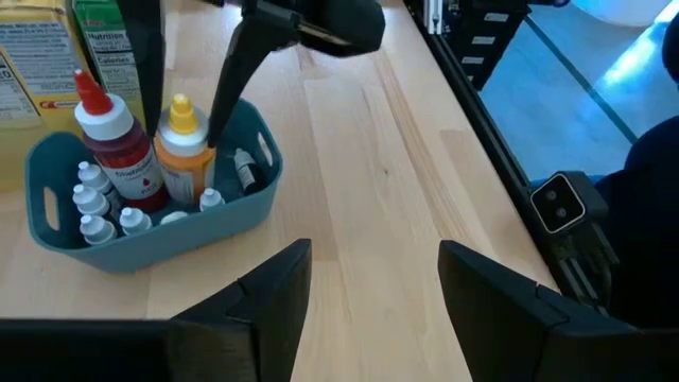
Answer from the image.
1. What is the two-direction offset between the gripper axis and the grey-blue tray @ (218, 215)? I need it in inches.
Go 3.7 in left and 1.5 in down.
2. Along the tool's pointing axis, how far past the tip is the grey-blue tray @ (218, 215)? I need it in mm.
About 115 mm along the axis.
